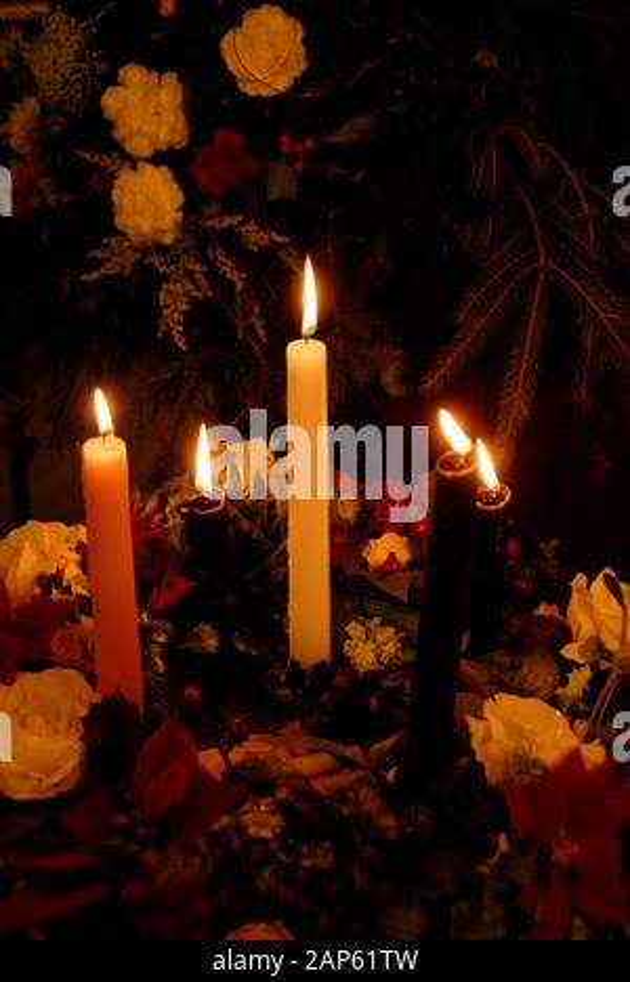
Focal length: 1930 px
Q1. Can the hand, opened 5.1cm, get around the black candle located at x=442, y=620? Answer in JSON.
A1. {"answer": true}

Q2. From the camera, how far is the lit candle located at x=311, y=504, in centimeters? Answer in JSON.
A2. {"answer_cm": 117.1}

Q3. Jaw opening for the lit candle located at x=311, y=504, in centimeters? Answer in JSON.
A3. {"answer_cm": 2.1}

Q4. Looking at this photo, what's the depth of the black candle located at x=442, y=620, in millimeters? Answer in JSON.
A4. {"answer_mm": 1034}

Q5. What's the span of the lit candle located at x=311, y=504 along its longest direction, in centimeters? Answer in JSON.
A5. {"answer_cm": 24.9}

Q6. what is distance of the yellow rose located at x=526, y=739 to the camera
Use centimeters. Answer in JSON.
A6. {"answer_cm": 107.9}

